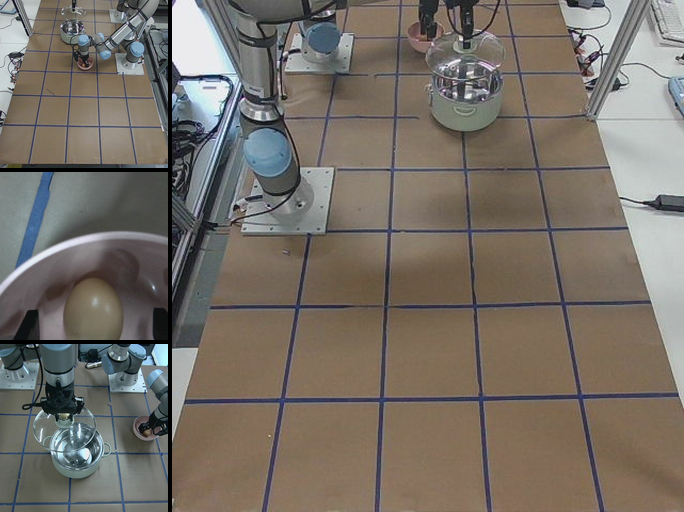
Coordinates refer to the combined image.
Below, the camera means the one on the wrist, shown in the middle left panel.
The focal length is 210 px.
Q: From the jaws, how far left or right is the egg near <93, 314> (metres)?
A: Just about 0.002 metres left.
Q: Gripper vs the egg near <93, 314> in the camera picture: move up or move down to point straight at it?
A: Up, as the camera sees it.
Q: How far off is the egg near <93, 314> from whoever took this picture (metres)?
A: 0.141 metres from the camera.
